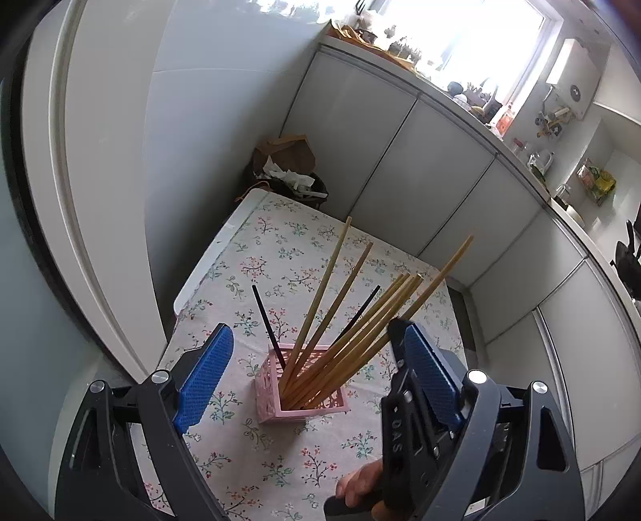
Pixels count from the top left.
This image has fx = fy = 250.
farther of point (356,200) and point (256,449) = point (356,200)
the flowered table at (281,461) camera depth = 22.9 cm
the pink basket at (272,389) depth value = 20.6 cm
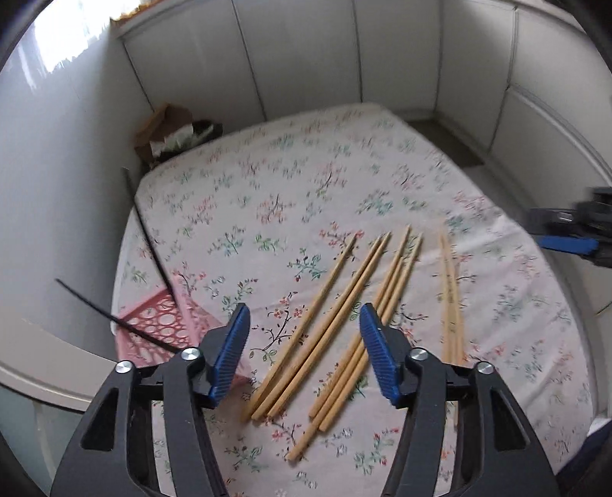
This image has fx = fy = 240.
farther of point (376,427) and point (425,286) = point (425,286)
the floral tablecloth at (290,198) camera depth = 32.9 cm
the pink basket at (159,325) depth value = 17.4 cm
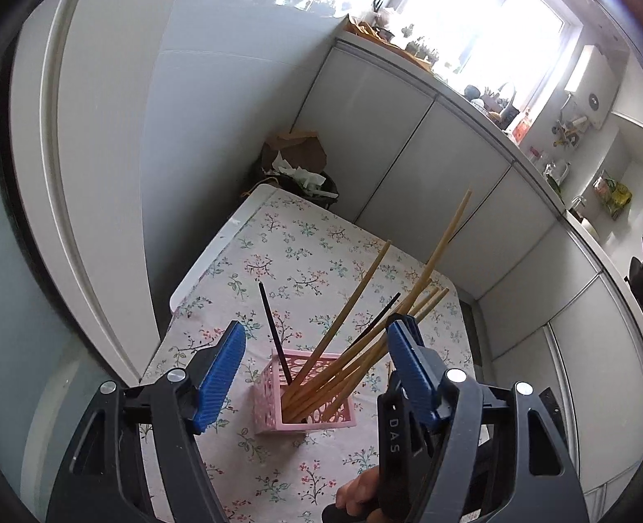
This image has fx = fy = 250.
farther of the floral tablecloth at (302,248) and point (208,336) = the floral tablecloth at (302,248)
the pink lattice basket at (269,388) camera depth = 20.9 cm
point (192,99) depth value = 27.1 cm
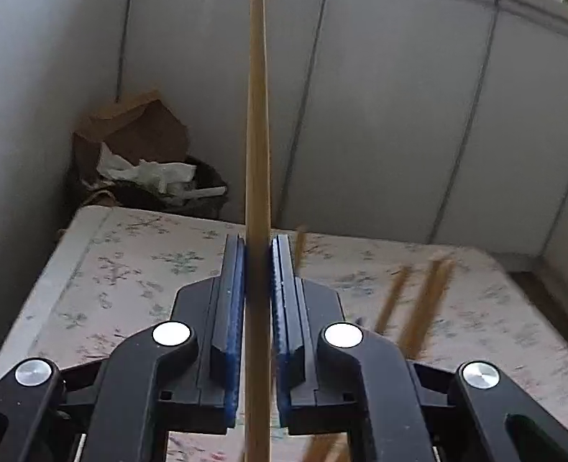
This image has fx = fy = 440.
farther of the wooden chopstick at (259,102) and the white cabinets at (405,88) = the white cabinets
the floral table at (131,282) camera depth = 43.1 cm
point (292,102) depth value = 90.3 cm
